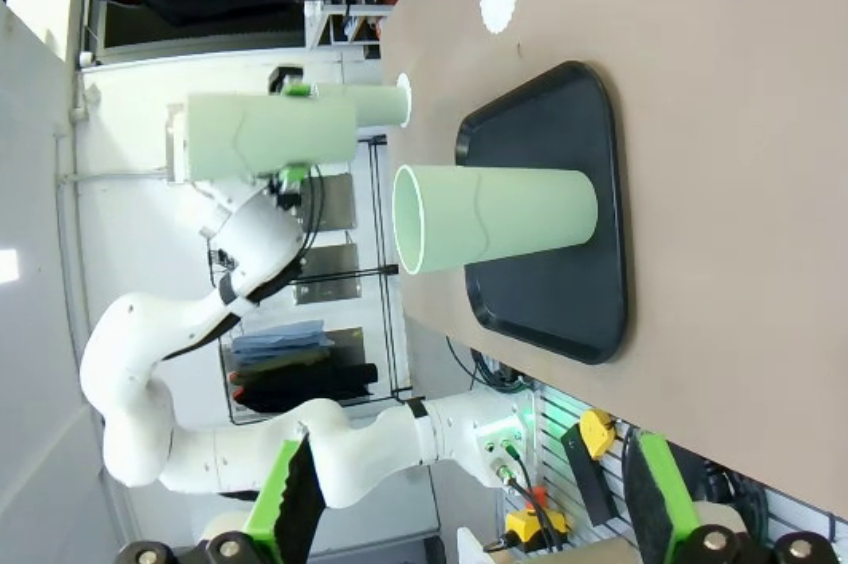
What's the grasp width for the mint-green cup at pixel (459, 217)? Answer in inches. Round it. I'd estimate 3 in.
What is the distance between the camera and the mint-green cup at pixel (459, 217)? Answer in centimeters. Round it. It's roughly 43 cm from the lens.
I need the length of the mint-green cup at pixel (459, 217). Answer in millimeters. It's 172 mm long.
